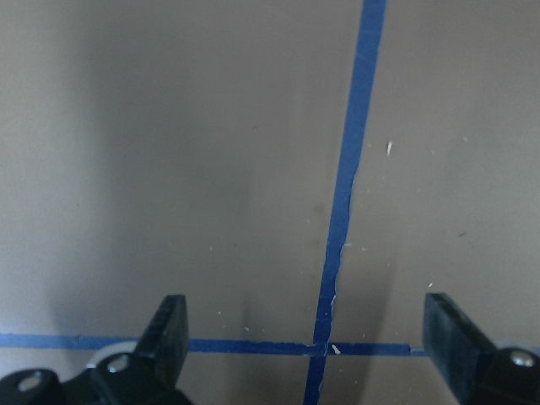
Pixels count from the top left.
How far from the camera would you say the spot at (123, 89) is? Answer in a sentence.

The spot at (123, 89) is at a depth of 17.5 centimetres.

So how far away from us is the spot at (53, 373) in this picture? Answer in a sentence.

From the look of it, the spot at (53, 373) is 9.7 centimetres from the camera.

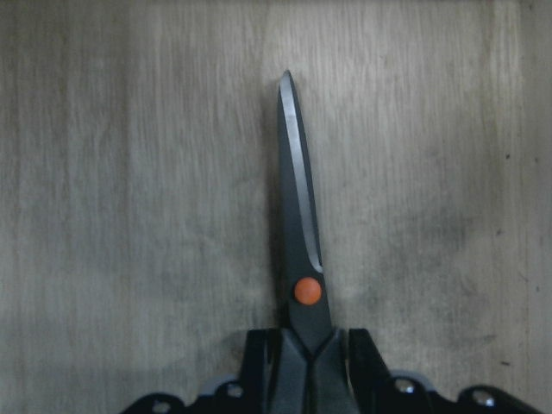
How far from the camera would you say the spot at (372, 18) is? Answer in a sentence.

The spot at (372, 18) is at a depth of 15.2 centimetres.

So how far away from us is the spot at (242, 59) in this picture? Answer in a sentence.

From the look of it, the spot at (242, 59) is 15.0 centimetres from the camera.

